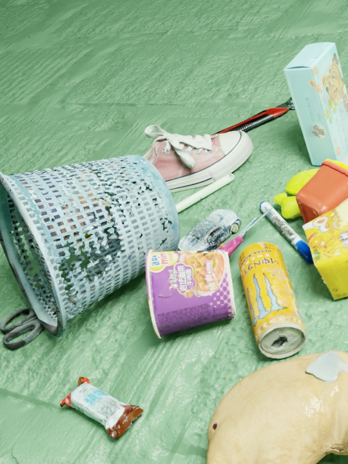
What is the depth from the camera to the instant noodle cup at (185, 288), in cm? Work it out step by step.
Edge pixels: (147, 292), (233, 292)
True size across the line of sight ≈ 10.6 cm
Size in pixels = 233 - 147 = 86 px
Focal length ≈ 590 px
Distance from the camera = focal length · true size / size in pixels = 590 · 10.6 / 86 = 72.7 cm
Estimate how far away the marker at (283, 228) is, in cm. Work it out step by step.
Edge pixels: (260, 203), (312, 260)
True size across the line of sight ≈ 10.8 cm
Size in pixels = √((312 - 260)² + (260 - 203)²) = 77 px
Distance from the camera = focal length · true size / size in pixels = 590 · 10.8 / 77 = 82.8 cm
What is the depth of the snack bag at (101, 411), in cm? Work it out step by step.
Edge pixels: (72, 390), (130, 425)
True size across the line of sight ≈ 7.8 cm
Size in pixels = √((130 - 72)² + (425 - 390)²) = 68 px
Distance from the camera = focal length · true size / size in pixels = 590 · 7.8 / 68 = 67.7 cm
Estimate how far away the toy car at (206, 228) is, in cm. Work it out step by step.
Edge pixels: (182, 250), (233, 211)
True size across the line of sight ≈ 9.3 cm
Size in pixels = √((233 - 182)² + (250 - 211)²) = 64 px
Distance from the camera = focal length · true size / size in pixels = 590 · 9.3 / 64 = 85.7 cm
